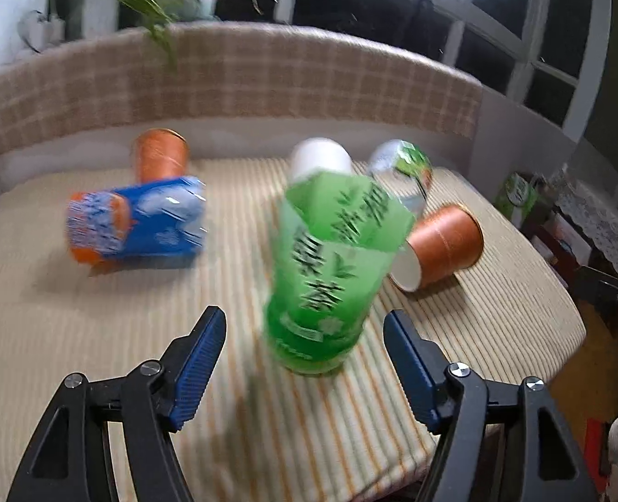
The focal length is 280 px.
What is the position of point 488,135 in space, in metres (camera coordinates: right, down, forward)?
(0.430, -0.271, 0.533)

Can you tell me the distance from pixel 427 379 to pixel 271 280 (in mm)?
179

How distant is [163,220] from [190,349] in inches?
5.63

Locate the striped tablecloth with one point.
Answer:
(26, 340)

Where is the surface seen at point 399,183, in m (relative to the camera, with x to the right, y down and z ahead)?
(0.089, -0.065, 0.262)

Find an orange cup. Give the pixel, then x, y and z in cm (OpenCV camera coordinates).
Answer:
(444, 246), at (11.7, -0.3, 22.5)

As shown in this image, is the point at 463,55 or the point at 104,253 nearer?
the point at 104,253

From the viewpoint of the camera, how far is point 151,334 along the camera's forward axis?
178mm

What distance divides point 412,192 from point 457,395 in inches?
9.03

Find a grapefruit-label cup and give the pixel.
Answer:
(402,166)

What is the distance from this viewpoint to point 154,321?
0.608ft

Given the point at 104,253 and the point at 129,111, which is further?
the point at 129,111

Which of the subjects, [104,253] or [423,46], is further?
[423,46]

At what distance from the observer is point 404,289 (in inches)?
9.82

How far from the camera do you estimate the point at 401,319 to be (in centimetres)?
10.3

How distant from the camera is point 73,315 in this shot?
16.6 cm

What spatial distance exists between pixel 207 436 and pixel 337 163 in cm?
25.7

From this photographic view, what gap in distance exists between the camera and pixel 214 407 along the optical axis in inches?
5.98

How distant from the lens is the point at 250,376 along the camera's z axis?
173 millimetres

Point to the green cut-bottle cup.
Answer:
(329, 271)

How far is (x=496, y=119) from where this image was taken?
0.50 metres

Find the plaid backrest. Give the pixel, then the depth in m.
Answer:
[233, 79], 0.317 m

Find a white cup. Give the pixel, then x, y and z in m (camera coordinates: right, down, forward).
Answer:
(322, 159), at (0.014, -0.089, 0.266)
